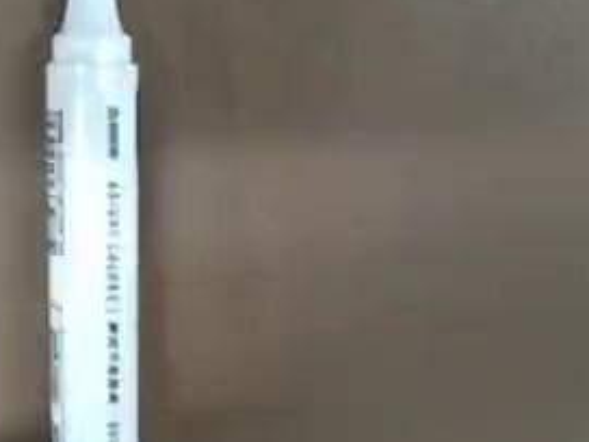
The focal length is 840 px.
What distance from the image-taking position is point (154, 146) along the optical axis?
0.475 feet

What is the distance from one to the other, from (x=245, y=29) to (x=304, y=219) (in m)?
0.035

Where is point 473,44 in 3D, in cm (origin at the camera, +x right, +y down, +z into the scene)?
(3.0, -3.0, 15.3)

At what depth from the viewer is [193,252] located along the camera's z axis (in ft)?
0.495

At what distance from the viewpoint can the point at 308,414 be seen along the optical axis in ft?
0.535

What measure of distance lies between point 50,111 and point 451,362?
0.090 m

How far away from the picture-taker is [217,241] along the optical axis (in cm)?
15.1

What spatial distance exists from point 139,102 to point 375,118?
41 millimetres

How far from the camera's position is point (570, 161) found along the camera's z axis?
0.532 ft

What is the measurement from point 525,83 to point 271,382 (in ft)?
0.230

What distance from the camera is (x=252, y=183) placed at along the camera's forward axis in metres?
0.150

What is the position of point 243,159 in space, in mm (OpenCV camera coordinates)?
(-9, -11, 149)

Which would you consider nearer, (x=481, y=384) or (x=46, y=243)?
(x=46, y=243)

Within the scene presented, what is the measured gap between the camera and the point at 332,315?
0.523 ft

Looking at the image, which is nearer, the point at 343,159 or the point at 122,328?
the point at 122,328

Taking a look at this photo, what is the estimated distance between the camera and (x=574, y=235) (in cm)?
16.6

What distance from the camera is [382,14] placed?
0.148 metres

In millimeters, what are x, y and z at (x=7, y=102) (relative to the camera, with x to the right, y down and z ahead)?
(-49, -20, 138)

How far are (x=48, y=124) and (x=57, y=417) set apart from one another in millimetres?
47

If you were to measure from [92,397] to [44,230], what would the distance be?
0.104 ft
